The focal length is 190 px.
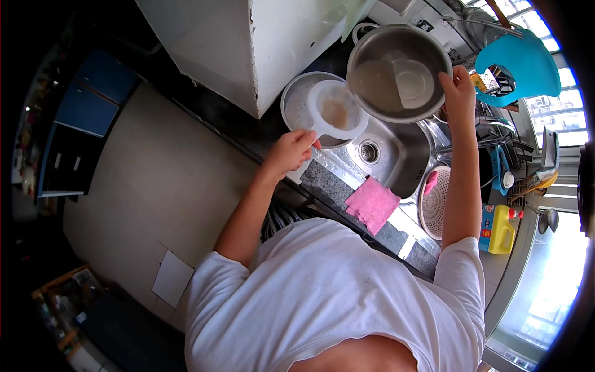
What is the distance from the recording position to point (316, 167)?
518 millimetres

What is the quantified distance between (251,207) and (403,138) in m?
0.739

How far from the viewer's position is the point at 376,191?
55.0 centimetres

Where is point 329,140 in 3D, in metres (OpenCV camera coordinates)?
(0.072, -0.128, 0.490)

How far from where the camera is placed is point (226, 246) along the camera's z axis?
31.0 cm

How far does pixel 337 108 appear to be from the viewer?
16.16 inches

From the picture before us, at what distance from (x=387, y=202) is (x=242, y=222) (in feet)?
1.468

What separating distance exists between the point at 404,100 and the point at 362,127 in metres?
0.117

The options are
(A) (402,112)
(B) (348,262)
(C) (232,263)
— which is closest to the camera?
(B) (348,262)

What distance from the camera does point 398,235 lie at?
22.78 inches

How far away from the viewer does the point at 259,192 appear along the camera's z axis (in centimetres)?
31.7

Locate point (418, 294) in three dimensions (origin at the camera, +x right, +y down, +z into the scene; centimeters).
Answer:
(14.6, 13.3, 18.1)

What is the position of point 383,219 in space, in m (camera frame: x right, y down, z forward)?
(0.254, 0.097, 0.559)

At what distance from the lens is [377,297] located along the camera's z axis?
18.2 centimetres

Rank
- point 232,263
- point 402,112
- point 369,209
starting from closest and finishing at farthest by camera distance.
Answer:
1. point 232,263
2. point 402,112
3. point 369,209

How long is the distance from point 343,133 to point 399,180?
0.517 m

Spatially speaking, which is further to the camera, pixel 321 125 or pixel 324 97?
pixel 324 97

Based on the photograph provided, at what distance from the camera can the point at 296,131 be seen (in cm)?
34.5

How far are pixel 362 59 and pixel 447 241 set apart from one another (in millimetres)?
398

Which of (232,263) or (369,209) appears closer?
(232,263)

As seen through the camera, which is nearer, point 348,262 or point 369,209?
point 348,262

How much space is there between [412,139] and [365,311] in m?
0.779

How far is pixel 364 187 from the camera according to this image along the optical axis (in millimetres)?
544
